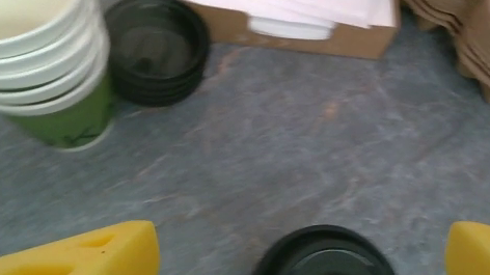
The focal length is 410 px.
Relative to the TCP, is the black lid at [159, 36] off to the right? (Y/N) N
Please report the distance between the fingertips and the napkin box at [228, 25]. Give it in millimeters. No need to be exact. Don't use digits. Three hundred fourteen millimetres
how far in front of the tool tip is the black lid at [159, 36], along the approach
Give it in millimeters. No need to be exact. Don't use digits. Two hundred sixty-nine millimetres
